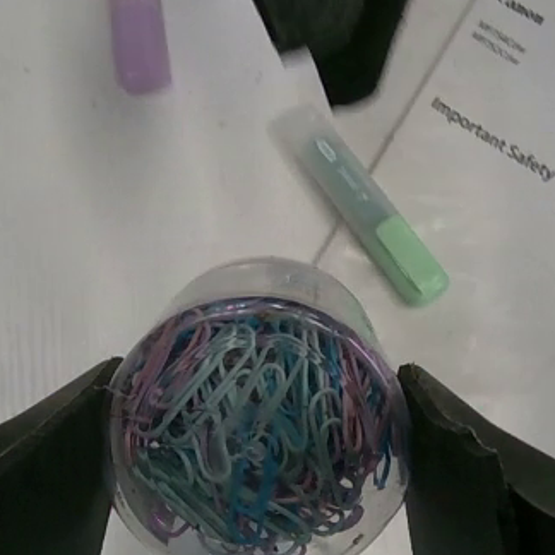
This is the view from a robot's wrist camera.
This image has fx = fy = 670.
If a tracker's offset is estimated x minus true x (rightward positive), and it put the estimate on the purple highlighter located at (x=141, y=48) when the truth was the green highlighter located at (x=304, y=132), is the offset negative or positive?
negative

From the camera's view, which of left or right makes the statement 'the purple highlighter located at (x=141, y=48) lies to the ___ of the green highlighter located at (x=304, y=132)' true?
left

